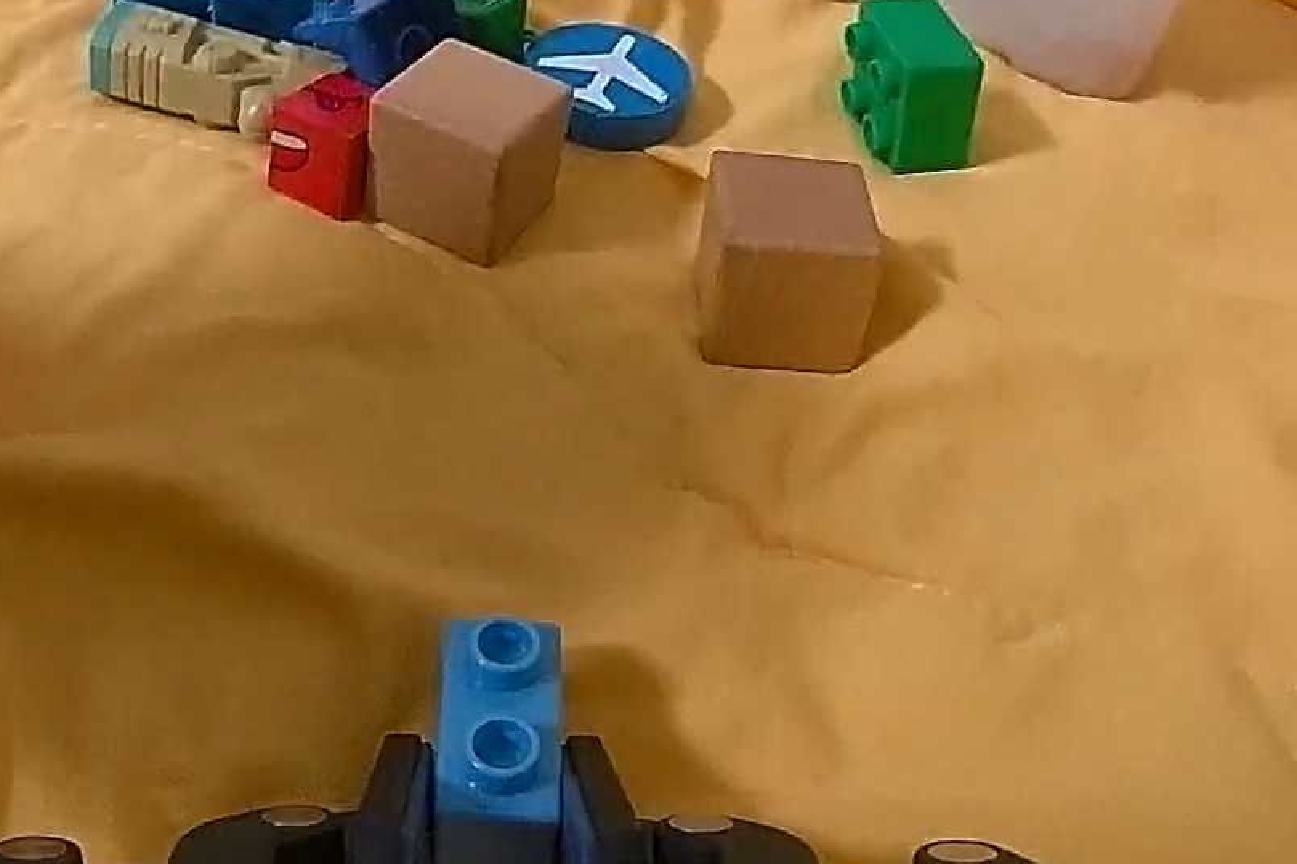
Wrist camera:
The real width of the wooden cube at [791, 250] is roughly 3.1 centimetres.
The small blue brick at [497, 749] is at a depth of 12.3 centimetres.
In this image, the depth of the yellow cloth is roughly 17.8 centimetres.
